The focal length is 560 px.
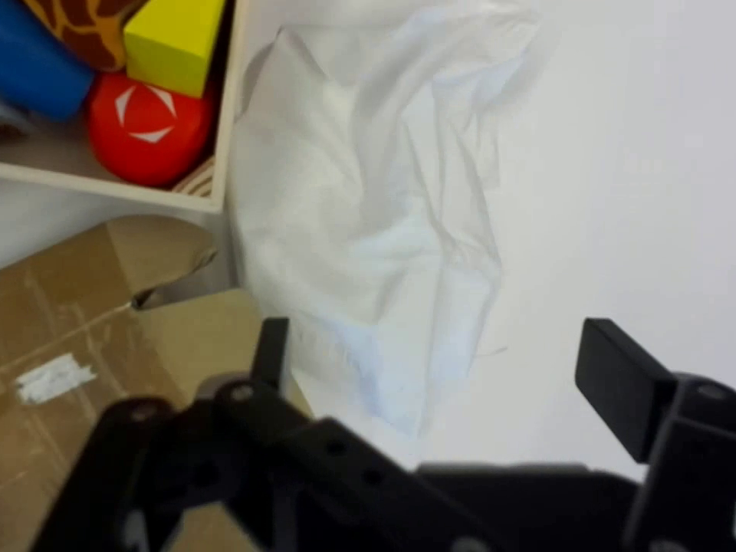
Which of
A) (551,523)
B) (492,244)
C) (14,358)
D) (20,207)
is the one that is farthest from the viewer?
(492,244)

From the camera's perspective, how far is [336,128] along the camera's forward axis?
0.810 ft

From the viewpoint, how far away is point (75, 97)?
0.181m

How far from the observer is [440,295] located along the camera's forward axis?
0.279m

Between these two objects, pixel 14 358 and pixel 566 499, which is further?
pixel 14 358

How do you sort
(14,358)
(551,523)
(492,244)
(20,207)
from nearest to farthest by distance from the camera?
(551,523) → (14,358) → (20,207) → (492,244)

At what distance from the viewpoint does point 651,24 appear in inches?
11.54

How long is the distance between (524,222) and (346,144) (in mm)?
102

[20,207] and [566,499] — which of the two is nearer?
[566,499]

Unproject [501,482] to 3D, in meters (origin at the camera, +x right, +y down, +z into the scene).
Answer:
(0.021, 0.033, 0.092)

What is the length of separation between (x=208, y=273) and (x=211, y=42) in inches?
3.90

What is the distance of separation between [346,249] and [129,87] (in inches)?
4.48

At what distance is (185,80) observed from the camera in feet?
0.615

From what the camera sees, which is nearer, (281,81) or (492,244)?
(281,81)

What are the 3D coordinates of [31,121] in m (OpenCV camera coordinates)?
(-0.124, -0.057, 0.198)

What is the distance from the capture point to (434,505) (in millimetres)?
77

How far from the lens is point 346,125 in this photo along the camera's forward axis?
0.248 m

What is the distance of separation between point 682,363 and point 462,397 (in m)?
0.139

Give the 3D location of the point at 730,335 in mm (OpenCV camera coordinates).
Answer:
(210, 35, 345)

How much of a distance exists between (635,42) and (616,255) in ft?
0.352

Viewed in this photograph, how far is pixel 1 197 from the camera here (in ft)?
0.731

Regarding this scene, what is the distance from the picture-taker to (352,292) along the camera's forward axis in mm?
265
